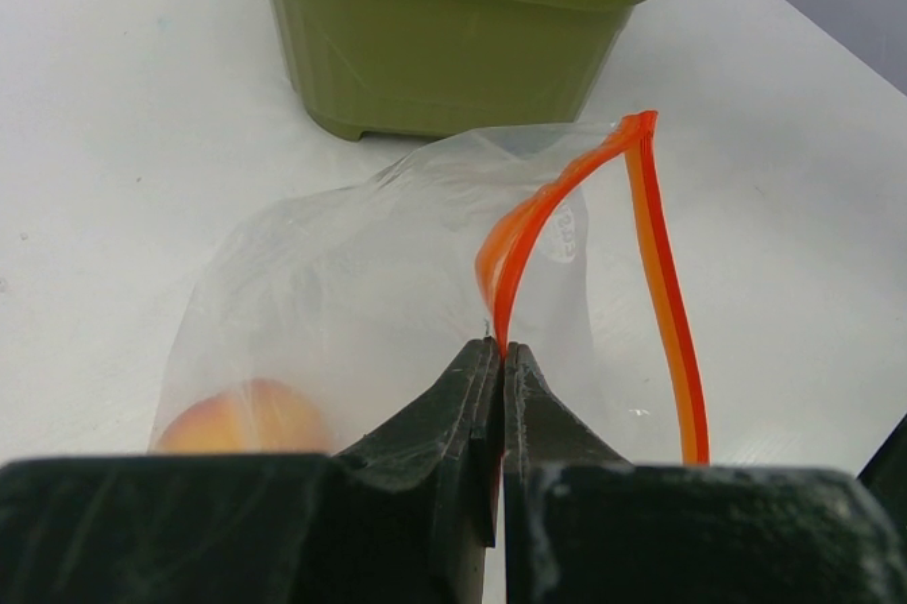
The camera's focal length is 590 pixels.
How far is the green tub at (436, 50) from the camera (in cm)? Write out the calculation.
True size ≈ 22.7 cm
Opposite edges: (284, 48), (609, 48)
Apparent size = 609 - 284 = 325 px
Depth = focal length · true size / apparent size = 590 · 22.7 / 325 = 41.2 cm
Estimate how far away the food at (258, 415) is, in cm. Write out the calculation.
True size ≈ 7.9 cm
Opposite edges: (178, 417), (321, 414)
Apparent size = √((321 - 178)² + (417 - 414)²) = 143 px
Depth = focal length · true size / apparent size = 590 · 7.9 / 143 = 32.6 cm
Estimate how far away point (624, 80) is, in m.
0.581
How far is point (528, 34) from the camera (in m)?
0.375
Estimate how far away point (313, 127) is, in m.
0.467
